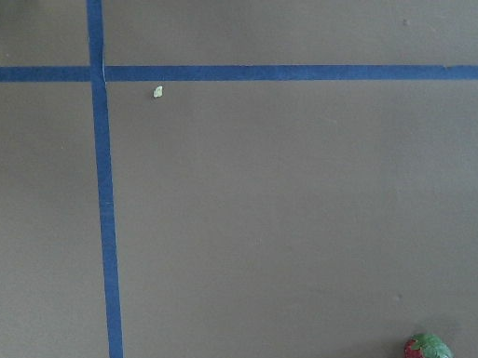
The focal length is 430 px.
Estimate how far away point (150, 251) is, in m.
0.300
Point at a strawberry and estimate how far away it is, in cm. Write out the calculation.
Pixel: (428, 357)
Edges: (404, 357), (452, 357)
Apparent span = 452 - 404 = 48 px
Real span ≈ 3.2 cm
Depth = focal length · real span / apparent span = 430 · 3.2 / 48 = 28.7 cm
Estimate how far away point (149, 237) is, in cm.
29.9
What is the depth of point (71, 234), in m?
0.295
